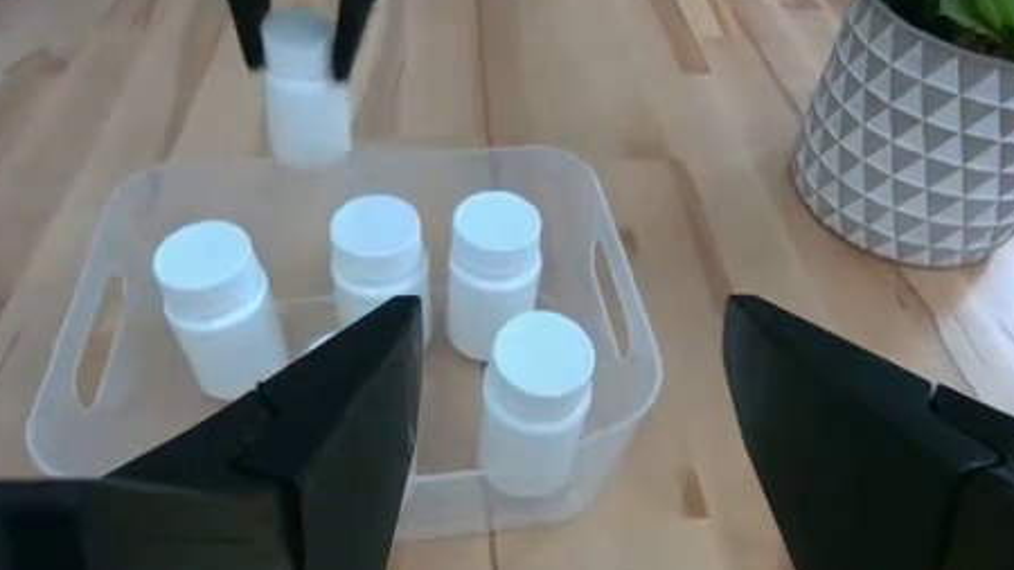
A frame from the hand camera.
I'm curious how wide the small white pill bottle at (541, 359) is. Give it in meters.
0.037 m.
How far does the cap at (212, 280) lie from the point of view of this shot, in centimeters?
26.9 cm.
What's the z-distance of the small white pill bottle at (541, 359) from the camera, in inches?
9.9 in.
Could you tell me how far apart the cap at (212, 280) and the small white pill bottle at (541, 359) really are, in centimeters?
12.4 cm.
